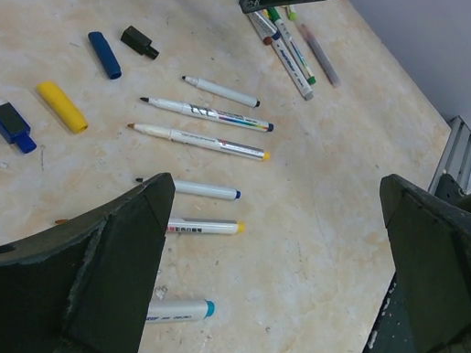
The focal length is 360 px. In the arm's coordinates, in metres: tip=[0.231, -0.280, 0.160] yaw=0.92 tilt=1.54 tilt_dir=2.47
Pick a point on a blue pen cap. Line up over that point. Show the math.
Blue pen cap: pixel (101, 46)
Spot straight below the gripper: (163, 274)
Offset right in the picture ≈ -0.094 m
Offset up in the picture ≈ 0.163 m
Picture right, in the arm's axes = (cos(yaw), sin(yaw)) = (cos(0.92), sin(0.92)) = (0.606, 0.796)
Picture up, in the arm's axes = (-sin(yaw), cos(yaw)) = (-0.796, 0.606)
Move = offset right × picture right + offset up × picture up = -0.094 × (0.606, 0.796) + 0.163 × (-0.796, 0.606) = (-0.187, 0.024) m
New position = tip + move = (0.231, -0.280) + (-0.187, 0.024) = (0.044, -0.256) m
Distance to move = √((-0.187)² + 0.024²) = 0.189 m
Lined up to begin with (within 0.02 m)? 0.189 ≥ 0.02, so no
